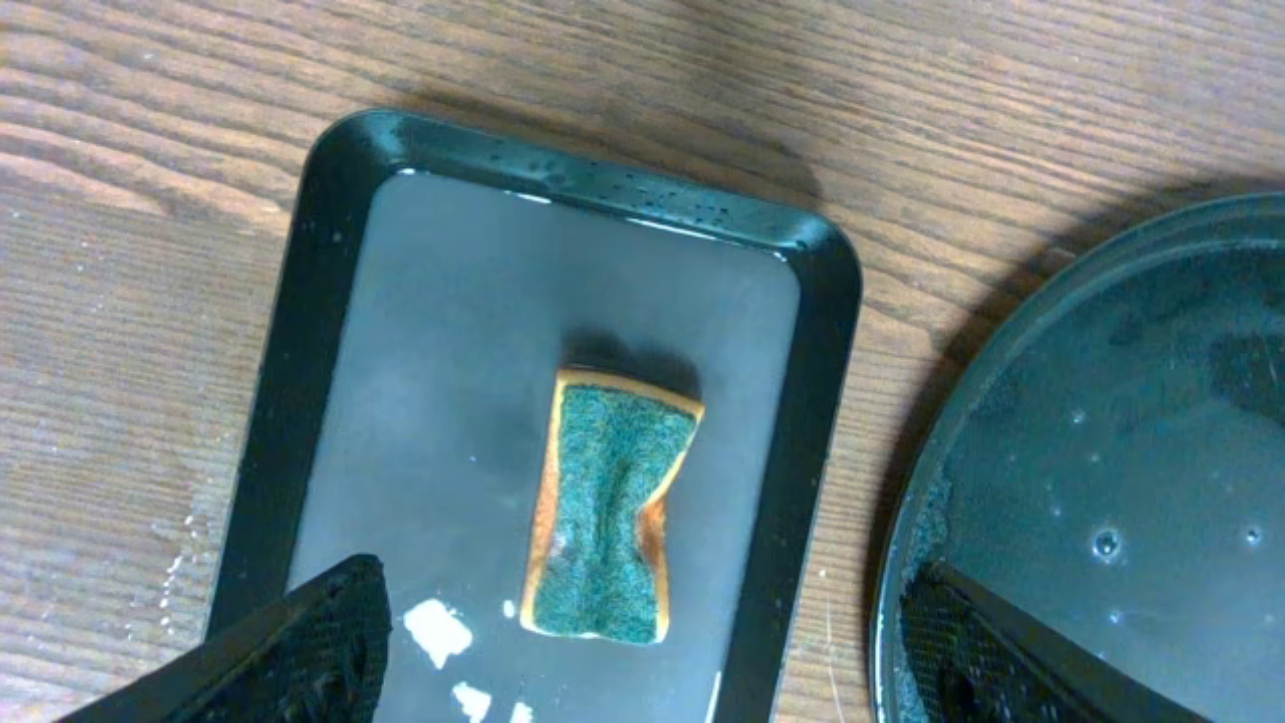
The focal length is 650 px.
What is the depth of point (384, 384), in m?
0.245
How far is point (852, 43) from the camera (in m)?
0.264
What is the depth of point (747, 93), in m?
0.260
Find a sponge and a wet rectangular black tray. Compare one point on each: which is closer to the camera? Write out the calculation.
Sponge: pixel (623, 422), depth ≈ 22.5 cm
Wet rectangular black tray: pixel (496, 260), depth ≈ 24.9 cm
Compare the depths: 22.5 < 24.9
Answer: sponge
